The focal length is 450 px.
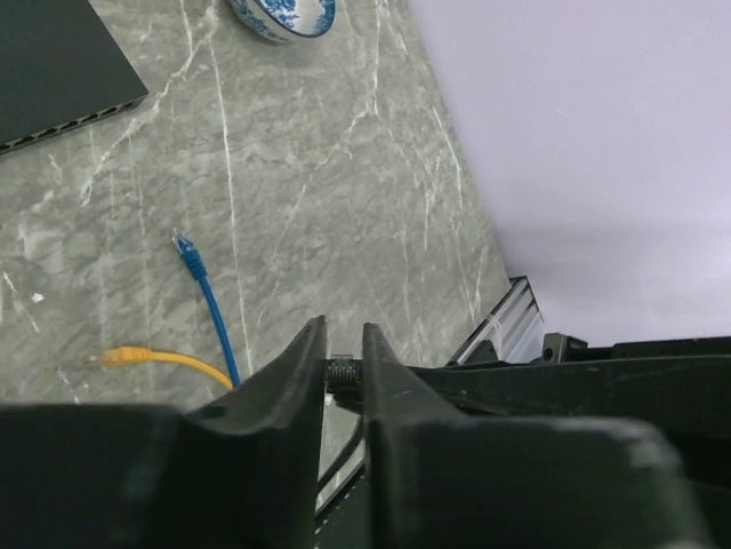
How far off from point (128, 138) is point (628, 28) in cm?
59.0

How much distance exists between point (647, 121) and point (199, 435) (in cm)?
69.7

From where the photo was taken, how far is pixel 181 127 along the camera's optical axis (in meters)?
0.357

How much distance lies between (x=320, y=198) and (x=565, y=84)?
40.8 centimetres

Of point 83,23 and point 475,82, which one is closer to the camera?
point 83,23

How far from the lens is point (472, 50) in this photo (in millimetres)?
670

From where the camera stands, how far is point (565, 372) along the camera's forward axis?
5.30 inches

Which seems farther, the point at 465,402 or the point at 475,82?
the point at 475,82

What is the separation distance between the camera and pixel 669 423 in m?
0.114

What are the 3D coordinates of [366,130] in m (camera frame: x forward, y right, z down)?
(0.528, 0.003, -0.173)

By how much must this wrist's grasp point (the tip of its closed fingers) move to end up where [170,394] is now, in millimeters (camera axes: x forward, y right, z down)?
(167, -131, 65)

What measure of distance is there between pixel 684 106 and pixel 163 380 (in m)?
0.656

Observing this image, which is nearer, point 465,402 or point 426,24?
point 465,402

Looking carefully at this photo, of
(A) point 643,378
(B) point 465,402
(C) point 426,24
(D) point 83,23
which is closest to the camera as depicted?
(A) point 643,378

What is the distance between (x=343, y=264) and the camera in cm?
46.3

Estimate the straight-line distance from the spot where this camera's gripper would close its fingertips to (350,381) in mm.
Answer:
17

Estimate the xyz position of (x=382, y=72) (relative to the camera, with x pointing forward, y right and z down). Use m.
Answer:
(0.573, 0.023, -0.263)

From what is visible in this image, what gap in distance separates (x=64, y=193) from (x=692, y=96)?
67.3 cm

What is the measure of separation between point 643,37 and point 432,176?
0.306 m

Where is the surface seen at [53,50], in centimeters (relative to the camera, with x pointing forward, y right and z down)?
(27.5, -19.3, -14.1)

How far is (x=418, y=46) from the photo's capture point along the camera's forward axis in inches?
25.69

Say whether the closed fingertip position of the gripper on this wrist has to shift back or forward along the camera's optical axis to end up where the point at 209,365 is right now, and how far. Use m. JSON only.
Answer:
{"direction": "forward", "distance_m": 0.188}

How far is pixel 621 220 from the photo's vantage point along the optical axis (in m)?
0.645

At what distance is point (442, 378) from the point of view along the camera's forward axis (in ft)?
0.494

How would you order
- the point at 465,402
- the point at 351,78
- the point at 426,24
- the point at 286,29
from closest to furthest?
the point at 465,402 → the point at 286,29 → the point at 351,78 → the point at 426,24

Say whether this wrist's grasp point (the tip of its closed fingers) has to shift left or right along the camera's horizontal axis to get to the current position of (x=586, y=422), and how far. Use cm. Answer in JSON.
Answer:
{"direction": "right", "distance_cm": 2.3}

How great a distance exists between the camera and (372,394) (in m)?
0.087
